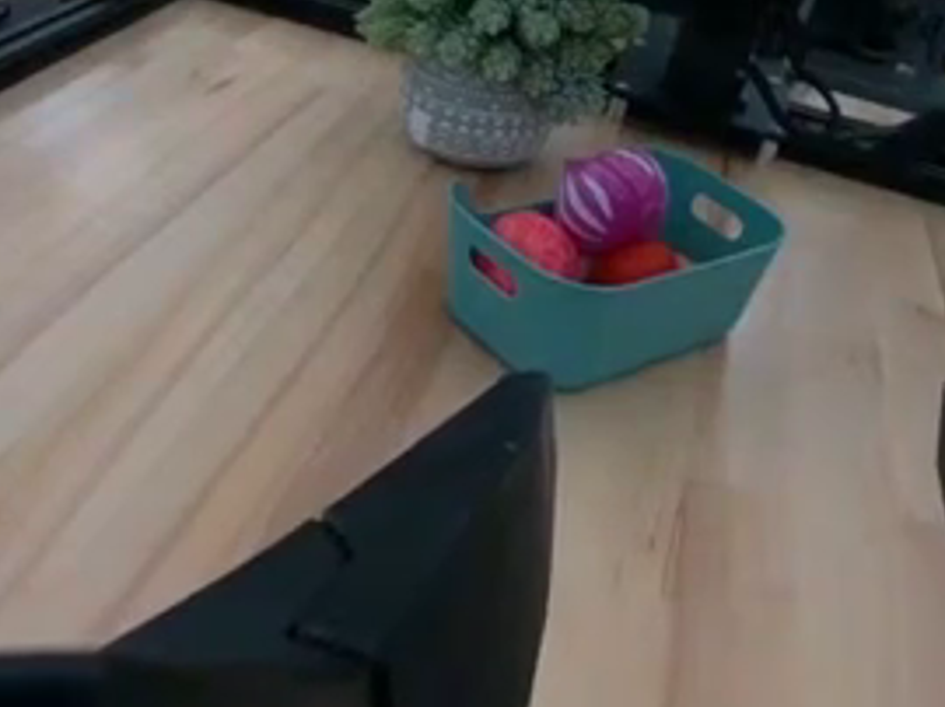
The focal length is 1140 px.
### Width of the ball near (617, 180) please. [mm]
53 millimetres

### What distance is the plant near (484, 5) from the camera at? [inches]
23.1 inches

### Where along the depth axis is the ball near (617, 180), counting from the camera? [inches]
20.6 inches

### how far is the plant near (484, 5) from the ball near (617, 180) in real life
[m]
0.133 metres

